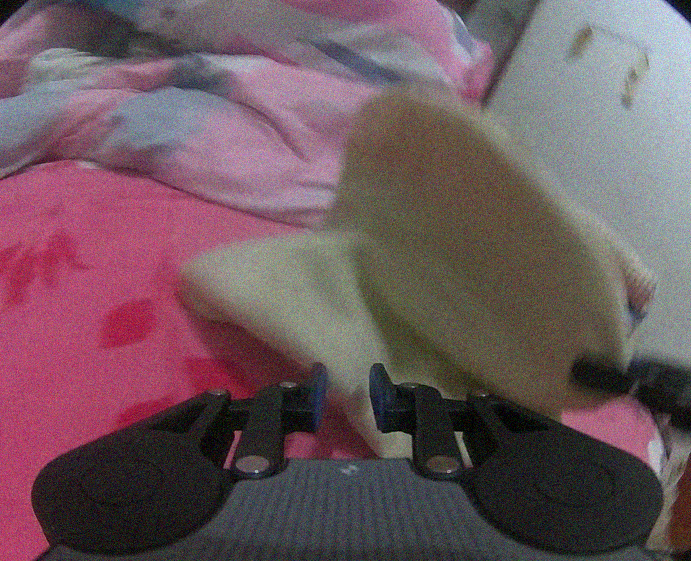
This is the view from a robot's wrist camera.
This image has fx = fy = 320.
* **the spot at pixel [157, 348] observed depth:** 19.9cm
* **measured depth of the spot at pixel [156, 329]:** 21.0cm
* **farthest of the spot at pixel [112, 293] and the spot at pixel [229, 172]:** The spot at pixel [229, 172]
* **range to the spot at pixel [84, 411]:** 14.1cm
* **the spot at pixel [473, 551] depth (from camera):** 3.7cm
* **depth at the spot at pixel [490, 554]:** 3.5cm
